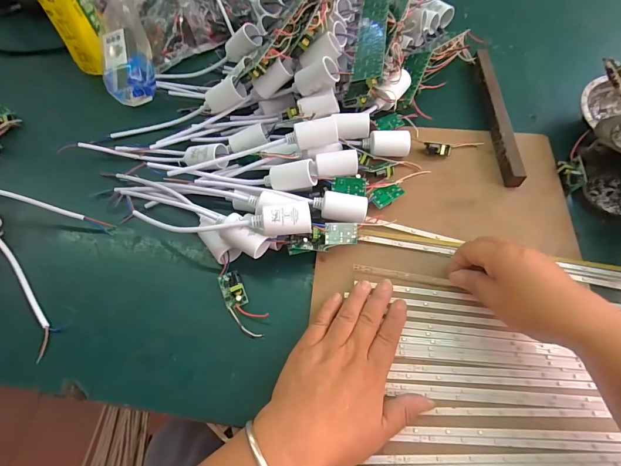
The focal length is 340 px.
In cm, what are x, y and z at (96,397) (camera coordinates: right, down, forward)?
(-19.0, 14.6, 30.6)

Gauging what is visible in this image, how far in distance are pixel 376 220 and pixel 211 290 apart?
7.18 inches

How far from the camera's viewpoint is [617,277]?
32.5 centimetres

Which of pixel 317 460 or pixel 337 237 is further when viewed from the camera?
pixel 337 237

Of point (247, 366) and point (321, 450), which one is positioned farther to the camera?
point (247, 366)

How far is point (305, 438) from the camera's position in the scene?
237mm

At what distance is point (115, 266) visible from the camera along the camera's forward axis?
358 mm

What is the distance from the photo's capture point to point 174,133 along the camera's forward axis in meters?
0.43

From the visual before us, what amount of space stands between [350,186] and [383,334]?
0.497ft

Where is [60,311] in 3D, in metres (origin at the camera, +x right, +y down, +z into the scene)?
(-0.246, 0.077, 0.339)

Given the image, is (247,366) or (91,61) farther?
(91,61)

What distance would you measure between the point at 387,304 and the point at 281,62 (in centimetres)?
28.3

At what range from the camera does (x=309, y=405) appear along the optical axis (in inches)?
9.88

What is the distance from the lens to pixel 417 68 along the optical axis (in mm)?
428

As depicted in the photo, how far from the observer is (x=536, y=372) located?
11.66 inches

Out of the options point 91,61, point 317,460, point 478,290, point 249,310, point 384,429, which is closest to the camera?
point 317,460

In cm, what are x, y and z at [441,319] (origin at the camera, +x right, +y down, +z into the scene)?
(12.1, 8.0, 31.9)

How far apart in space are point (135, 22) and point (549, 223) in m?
0.58

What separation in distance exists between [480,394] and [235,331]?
220mm

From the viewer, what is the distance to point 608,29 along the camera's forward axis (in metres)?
0.51

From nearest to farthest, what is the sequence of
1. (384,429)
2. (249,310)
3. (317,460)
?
(317,460) < (384,429) < (249,310)

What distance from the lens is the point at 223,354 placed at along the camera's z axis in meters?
0.31

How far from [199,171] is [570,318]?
35.2 centimetres
